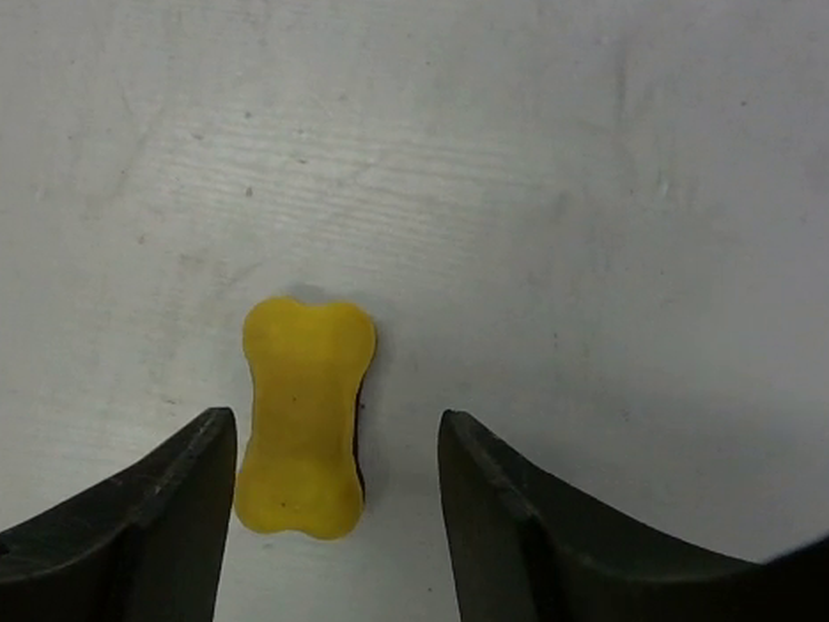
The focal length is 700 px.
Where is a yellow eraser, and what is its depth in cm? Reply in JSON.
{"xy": [309, 353], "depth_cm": 20.6}
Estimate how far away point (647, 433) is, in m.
0.22
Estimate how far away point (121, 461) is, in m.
0.23
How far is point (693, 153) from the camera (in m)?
0.21
